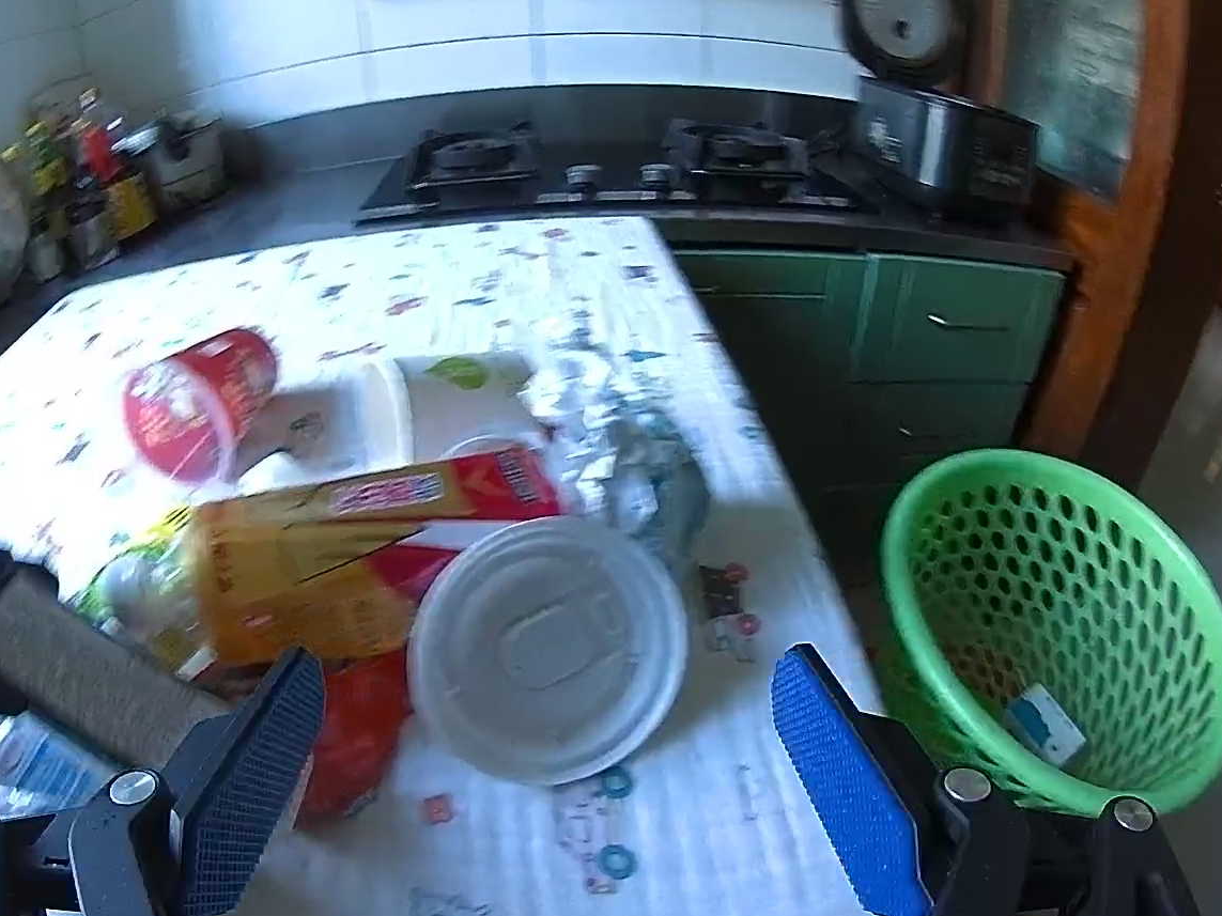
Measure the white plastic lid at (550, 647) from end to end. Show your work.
Physical span ≈ 9.6 cm
Endpoints: (470, 762), (627, 539)
Apparent span = √((627 - 470)² + (762 - 539)²) = 273 px
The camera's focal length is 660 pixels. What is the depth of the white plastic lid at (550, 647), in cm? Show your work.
Distance = focal length · physical span / apparent span = 660 · 9.6 / 273 = 23.2 cm
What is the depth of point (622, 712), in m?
0.23
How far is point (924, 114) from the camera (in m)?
0.74
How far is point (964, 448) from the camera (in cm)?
100.3
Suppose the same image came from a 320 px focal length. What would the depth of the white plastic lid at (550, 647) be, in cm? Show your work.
Distance = focal length · physical span / apparent span = 320 · 9.6 / 273 = 11.3 cm
